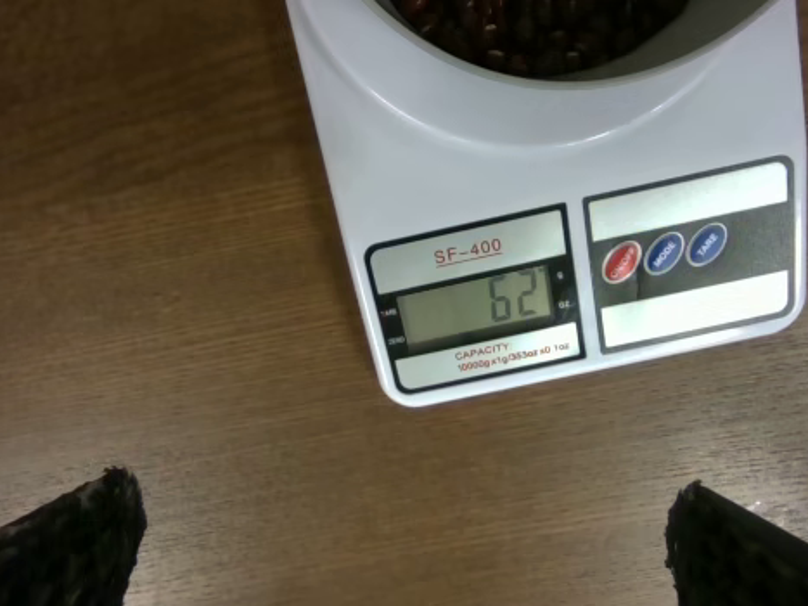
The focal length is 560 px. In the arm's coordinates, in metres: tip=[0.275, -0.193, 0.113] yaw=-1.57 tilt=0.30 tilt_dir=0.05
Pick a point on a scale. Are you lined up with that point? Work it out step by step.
Scale: at (571, 210)
Where the gripper would land: (418, 362)
Offset right in the picture ≈ 0.049 m
Offset up in the picture ≈ 0.054 m
Picture right, in the arm's axes = (cos(yaw), sin(yaw)) = (cos(-1.57), sin(-1.57)) = (0.001, -1.000)
Picture up, in the arm's axes = (-sin(yaw), cos(yaw)) = (1.000, 0.001)
Move = offset right * picture right + offset up * picture up = 0.049 * (0.001, -1.000) + 0.054 * (1.000, 0.001) = (0.054, -0.049) m
Goal = tip + move = (0.275, -0.193) + (0.054, -0.049) = (0.329, -0.242) m
Length of the move = sqrt(0.054^2 + (-0.049)^2) = 0.073 m
Lined up (within 0.02 m)? 0.073 >= 0.02, so no
